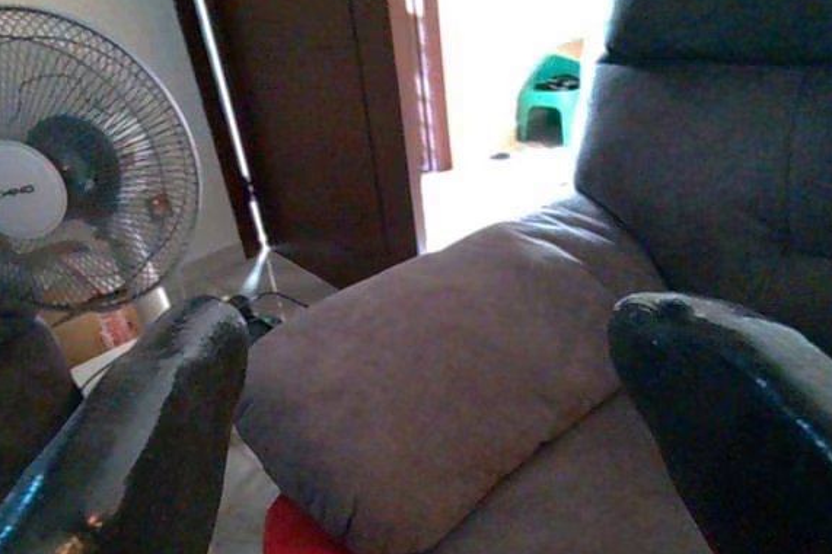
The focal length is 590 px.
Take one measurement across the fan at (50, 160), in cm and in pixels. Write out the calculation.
Real span: about 33.6 cm
Edges: (50, 12), (50, 308)
Apparent span = 308 - 12 = 296 px
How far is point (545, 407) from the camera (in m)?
0.58
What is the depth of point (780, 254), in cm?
64.0
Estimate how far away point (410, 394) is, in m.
0.53
